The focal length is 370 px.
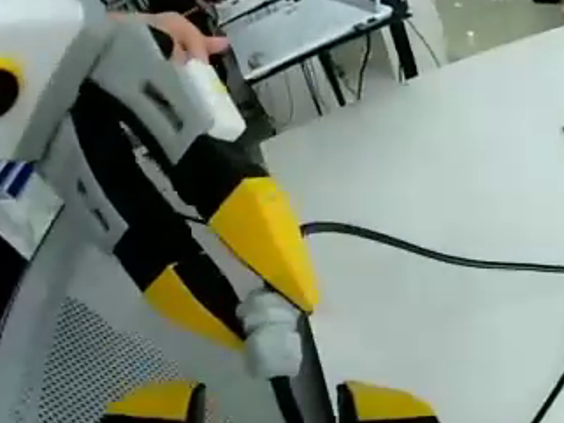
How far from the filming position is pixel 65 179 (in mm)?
142

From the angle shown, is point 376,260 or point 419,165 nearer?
point 376,260

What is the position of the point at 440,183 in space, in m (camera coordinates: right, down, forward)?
(0.192, -0.035, 0.421)

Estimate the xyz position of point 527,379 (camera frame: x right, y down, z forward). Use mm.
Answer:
(199, 133, 228)

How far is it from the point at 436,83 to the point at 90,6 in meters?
0.603

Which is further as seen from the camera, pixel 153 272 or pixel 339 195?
pixel 339 195

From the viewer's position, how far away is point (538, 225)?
0.321m

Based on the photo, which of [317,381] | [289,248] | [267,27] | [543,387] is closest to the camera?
[289,248]

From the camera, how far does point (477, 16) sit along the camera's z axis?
251.5 cm

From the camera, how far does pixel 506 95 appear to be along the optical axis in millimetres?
489

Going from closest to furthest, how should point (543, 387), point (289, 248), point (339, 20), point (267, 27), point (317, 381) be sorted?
point (289, 248) → point (543, 387) → point (317, 381) → point (339, 20) → point (267, 27)

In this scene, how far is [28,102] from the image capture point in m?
0.109

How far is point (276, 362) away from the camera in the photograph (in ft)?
0.367

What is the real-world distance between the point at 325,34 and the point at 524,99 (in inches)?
12.83

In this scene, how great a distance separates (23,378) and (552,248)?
446 mm

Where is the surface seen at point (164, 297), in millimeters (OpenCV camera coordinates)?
(-44, 32, 132)

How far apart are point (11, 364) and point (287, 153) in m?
0.500

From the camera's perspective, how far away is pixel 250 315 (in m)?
0.122

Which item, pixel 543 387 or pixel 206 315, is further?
pixel 543 387

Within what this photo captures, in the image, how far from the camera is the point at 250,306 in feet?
0.405

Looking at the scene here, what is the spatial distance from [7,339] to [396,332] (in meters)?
0.307

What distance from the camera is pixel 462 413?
236 millimetres

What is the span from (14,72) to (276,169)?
48.7 centimetres
